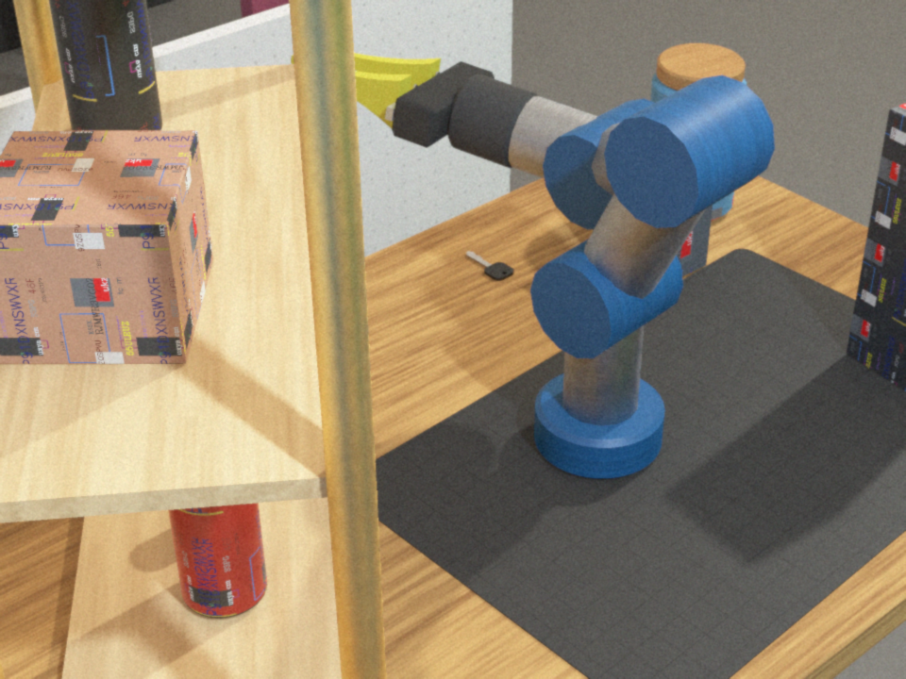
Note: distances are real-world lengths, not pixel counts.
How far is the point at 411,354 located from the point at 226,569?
31.4 cm

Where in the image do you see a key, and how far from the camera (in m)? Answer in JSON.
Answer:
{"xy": [494, 269], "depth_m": 1.243}

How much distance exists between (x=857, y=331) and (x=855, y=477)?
0.144 meters

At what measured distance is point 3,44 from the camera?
3741 mm

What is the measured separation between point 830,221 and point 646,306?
41.0 cm

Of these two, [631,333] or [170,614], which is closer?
[170,614]

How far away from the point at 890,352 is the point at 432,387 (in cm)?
34.1

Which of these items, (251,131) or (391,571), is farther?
(391,571)

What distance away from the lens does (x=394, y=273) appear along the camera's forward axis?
1.245 metres

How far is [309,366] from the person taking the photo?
2.289ft

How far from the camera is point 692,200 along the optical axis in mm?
846

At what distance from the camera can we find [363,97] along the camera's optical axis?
1.073 m

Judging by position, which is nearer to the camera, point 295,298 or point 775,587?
point 295,298

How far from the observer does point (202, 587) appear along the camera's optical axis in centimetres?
89.0

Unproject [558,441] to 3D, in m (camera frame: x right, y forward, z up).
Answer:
(0.072, 1.018, -0.070)

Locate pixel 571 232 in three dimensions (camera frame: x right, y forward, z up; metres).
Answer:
(0.103, 1.296, 0.093)

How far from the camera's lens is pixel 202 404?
675mm

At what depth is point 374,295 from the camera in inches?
47.96
